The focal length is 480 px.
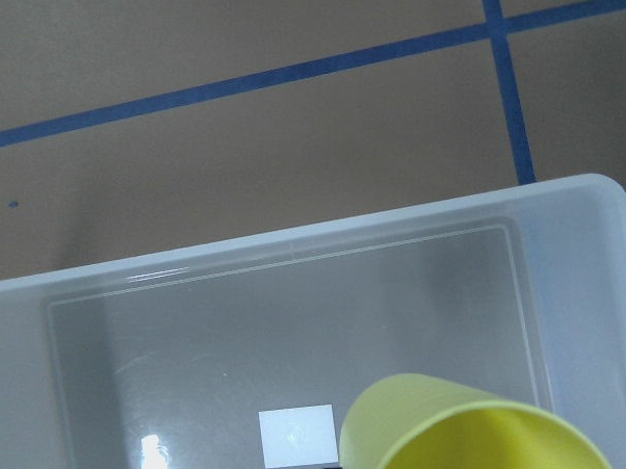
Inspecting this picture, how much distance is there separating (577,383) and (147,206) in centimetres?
27.3

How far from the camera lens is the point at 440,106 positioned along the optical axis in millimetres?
290

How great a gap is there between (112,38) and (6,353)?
0.698ft

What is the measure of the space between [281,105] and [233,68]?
0.126 feet

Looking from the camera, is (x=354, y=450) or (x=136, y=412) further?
(x=136, y=412)

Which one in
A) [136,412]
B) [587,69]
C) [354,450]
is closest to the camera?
[354,450]

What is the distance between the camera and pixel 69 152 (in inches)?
12.20

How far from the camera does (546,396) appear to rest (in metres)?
0.28

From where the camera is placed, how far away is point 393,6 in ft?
0.96

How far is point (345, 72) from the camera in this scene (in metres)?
0.29

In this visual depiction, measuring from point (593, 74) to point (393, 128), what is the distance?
12.0 cm

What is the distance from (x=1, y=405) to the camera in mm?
311

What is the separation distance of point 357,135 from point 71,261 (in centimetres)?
19.8

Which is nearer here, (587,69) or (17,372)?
(587,69)

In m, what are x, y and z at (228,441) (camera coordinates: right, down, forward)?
(-0.052, 0.127, 0.297)

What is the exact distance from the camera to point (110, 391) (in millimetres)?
305

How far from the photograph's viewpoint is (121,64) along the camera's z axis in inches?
12.10

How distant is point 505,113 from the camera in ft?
0.94

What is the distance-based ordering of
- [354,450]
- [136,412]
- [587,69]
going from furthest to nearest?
[136,412]
[587,69]
[354,450]

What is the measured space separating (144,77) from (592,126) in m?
0.27

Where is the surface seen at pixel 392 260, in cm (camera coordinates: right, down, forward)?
(4.8, 1.6, 29.0)

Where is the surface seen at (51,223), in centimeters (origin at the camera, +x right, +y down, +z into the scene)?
(-16.8, -0.7, 31.1)

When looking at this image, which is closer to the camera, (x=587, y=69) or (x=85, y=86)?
(x=587, y=69)
